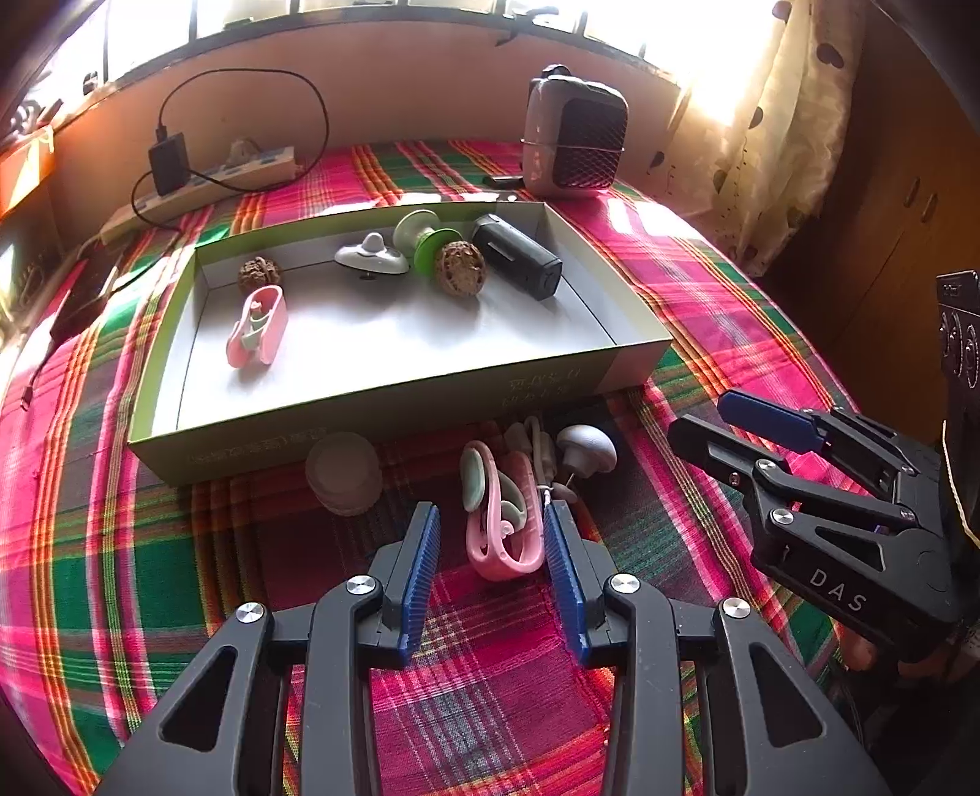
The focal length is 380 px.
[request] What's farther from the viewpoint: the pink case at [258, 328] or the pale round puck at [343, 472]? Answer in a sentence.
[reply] Between the pink case at [258, 328] and the pale round puck at [343, 472], the object deeper in the scene is the pink case.
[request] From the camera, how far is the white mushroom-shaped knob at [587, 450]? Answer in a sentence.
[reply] The distance from the camera to the white mushroom-shaped knob at [587, 450] is 5.5 inches.
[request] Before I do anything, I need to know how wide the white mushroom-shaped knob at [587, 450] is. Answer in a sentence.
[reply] The real-world width of the white mushroom-shaped knob at [587, 450] is close to 0.8 inches.
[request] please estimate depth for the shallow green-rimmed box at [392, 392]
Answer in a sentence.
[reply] The range from the camera to the shallow green-rimmed box at [392, 392] is 5.0 inches.
